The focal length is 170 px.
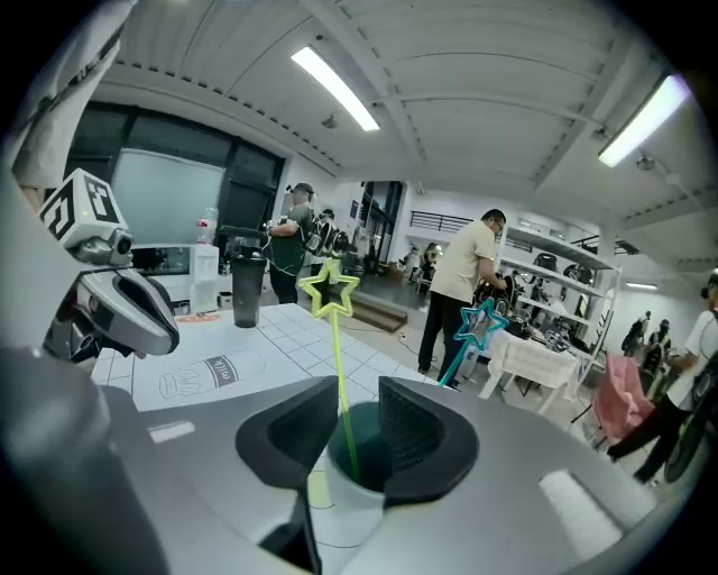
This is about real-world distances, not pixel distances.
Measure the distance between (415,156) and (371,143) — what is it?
2.438 feet

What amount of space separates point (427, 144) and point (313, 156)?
1.991m

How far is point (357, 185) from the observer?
12.979ft

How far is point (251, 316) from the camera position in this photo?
1.338 ft

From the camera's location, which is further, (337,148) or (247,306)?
(337,148)

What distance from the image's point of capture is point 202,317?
15.12 inches

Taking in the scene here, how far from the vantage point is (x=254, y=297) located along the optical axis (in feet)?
1.309

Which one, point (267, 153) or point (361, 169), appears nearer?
point (267, 153)

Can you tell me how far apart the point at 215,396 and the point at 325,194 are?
3.810m

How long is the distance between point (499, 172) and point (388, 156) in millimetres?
1881

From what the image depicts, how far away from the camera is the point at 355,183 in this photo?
3851mm

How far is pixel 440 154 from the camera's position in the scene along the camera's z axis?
206.3 cm

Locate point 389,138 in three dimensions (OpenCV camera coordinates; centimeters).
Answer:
(45.8, -227.8, 200.7)

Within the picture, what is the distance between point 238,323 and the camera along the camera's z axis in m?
0.398

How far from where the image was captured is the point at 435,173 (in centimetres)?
241.6

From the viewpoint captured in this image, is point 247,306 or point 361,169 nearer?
point 247,306

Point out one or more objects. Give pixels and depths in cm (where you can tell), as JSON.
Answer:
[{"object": "yellow-green star stick", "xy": [332, 291]}, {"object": "teal star stick", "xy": [480, 323], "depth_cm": 141.7}, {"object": "table", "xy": [532, 359]}, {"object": "pale cup", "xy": [337, 508]}]

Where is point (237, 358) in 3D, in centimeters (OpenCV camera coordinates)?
(-24.9, 13.7, 29.0)
